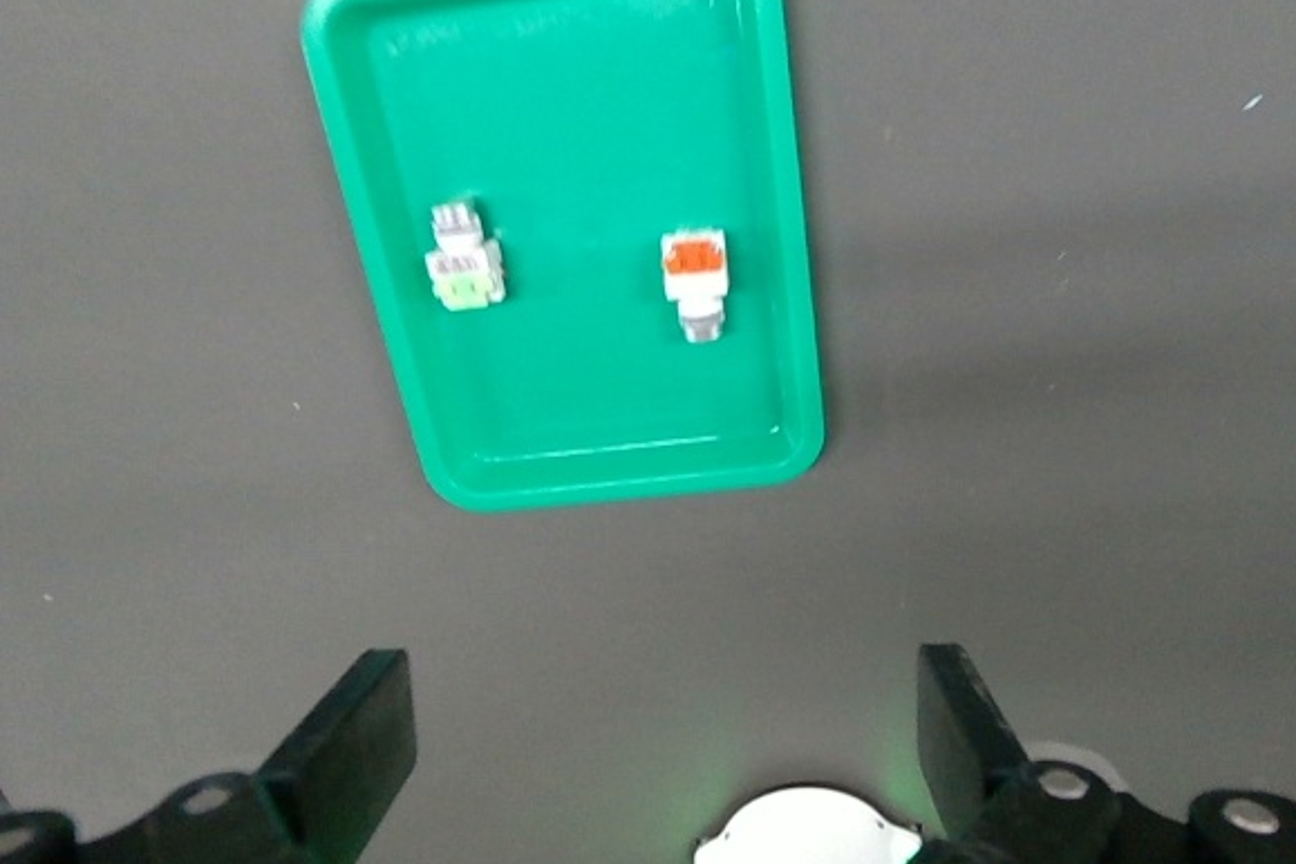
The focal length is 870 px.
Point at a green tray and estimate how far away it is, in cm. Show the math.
Location: (589, 86)
Edge pixels: (362, 250), (799, 192)
Apparent size = √((799 - 362)² + (250 - 192)²) = 441 px
Actual size ≈ 26.0 cm
Depth = focal length × actual size / apparent size = 870 × 26.0 / 441 = 51.3 cm
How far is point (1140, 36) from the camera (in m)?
0.481
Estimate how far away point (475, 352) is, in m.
0.567
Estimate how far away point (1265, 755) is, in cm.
66.3
